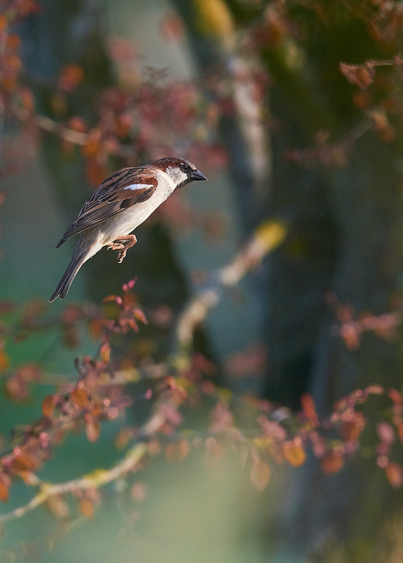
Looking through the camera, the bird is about 45.1 cm away.
